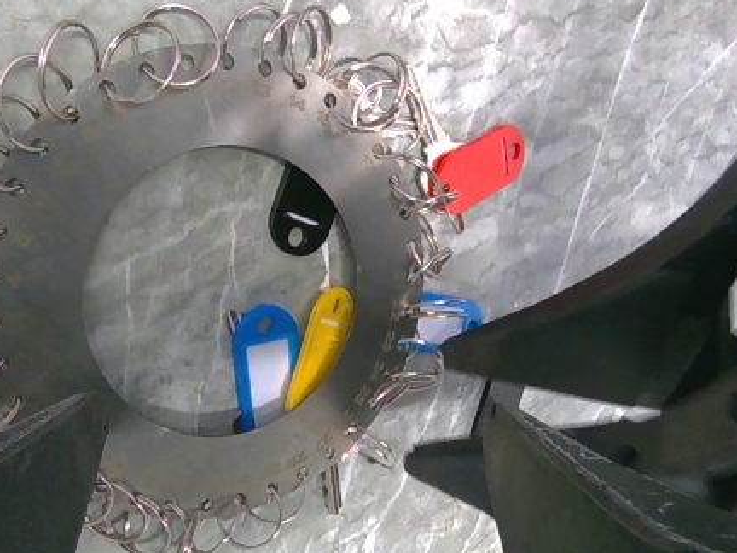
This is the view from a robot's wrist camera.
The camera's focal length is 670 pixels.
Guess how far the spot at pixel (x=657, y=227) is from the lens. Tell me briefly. Maybe 336 mm.
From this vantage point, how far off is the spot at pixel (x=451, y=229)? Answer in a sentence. The depth is 255 mm.
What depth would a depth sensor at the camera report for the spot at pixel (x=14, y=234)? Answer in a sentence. It's about 165 mm away.
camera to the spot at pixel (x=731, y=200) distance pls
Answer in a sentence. I'd say 180 mm.
